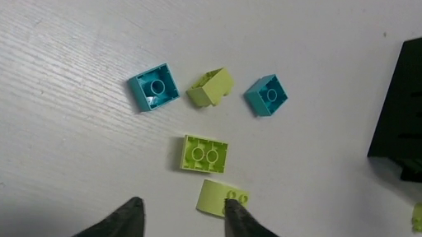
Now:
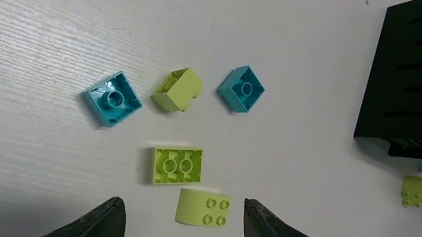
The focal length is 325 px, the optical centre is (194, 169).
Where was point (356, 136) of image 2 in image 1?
[369, 155]
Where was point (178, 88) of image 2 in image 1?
[212, 84]
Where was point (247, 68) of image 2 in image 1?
[273, 76]
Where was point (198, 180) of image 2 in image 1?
[221, 171]
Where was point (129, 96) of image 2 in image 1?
[169, 87]
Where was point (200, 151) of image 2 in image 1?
[226, 145]
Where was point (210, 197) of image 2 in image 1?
[231, 190]
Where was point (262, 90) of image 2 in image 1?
[285, 97]
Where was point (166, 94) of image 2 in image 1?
[202, 88]
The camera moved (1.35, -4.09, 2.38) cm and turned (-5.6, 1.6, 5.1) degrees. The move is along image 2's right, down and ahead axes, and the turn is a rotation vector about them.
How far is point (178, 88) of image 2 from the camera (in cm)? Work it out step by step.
Same point in image 1: (212, 84)
Lens distortion: small
With the camera's turn undone = (212, 84) rotated by (5.6, -1.6, -5.1) degrees = (194, 48)
Parallax in y = 48 − 88 = -40 px
Pixels from centre = 48 − 169 = -121 px
Depth = (focal length × move down − pixels from centre × move ahead) / parallax = (325 × (-4.09) − (-121) × 2.38) / (-40) = (-1329.25 − (-287.98)) / (-40) = -1041.27 / (-40) = 26.0 cm
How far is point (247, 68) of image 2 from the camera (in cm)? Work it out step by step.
Same point in image 1: (273, 76)
Lens distortion: small
With the camera's turn undone = (273, 76) rotated by (5.6, -1.6, -5.1) degrees = (256, 35)
Parallax in y = 35 − 68 = -33 px
Pixels from centre = 35 − 169 = -134 px
Depth = (focal length × move down − pixels from centre × move ahead) / parallax = (325 × (-4.09) − (-134) × 2.38) / (-33) = (-1329.25 − (-318.92)) / (-33) = -1010.33 / (-33) = 30.6 cm
